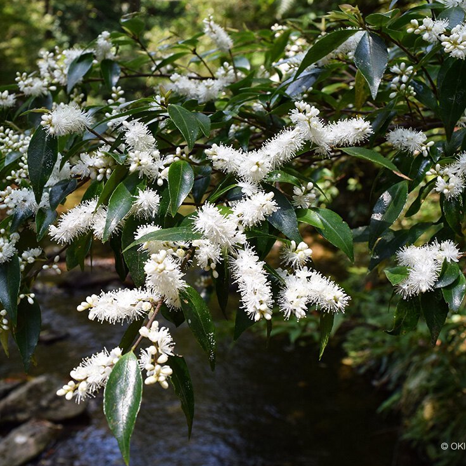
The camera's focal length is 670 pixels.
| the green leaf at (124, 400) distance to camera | 0.389 metres |
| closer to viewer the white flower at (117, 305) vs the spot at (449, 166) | the white flower at (117, 305) |
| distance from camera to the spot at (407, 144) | 0.579 metres |
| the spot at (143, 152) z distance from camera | 0.508 metres |
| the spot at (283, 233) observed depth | 0.470 metres |
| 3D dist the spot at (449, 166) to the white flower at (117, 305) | 0.297 metres |
